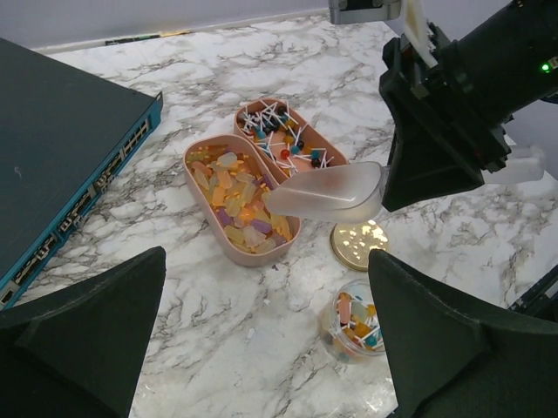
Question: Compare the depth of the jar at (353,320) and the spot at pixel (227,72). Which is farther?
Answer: The spot at pixel (227,72).

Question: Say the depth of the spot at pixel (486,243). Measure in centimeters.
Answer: Its depth is about 53.7 cm.

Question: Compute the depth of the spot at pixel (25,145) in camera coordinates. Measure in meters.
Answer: The camera is 0.410 m from the spot at pixel (25,145).

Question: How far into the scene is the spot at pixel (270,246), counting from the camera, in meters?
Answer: 0.427 m.

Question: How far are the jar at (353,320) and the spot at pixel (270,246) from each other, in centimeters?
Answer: Around 13.1 cm.

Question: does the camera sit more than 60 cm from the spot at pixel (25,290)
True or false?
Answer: false

